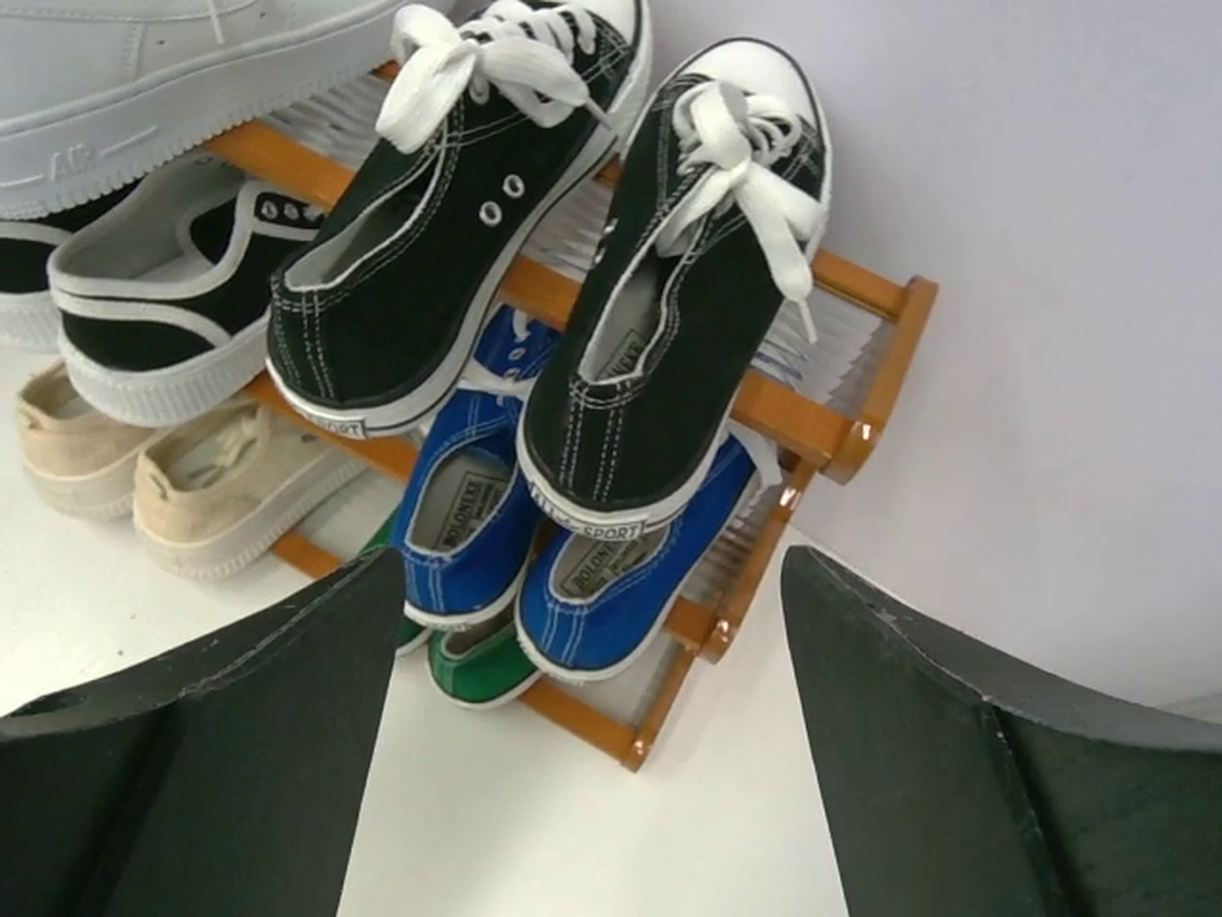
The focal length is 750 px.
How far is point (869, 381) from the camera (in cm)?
29.3
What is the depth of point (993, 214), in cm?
34.3
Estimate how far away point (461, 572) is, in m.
0.316
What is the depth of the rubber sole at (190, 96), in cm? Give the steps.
Physical size ≈ 3.0 cm
Edge pixels: (179, 67), (208, 138)
Apparent size = √((208 - 179)² + (138 - 67)²) = 77 px
Depth = focal length · physical size / apparent size = 750 · 3.0 / 77 = 29.2 cm
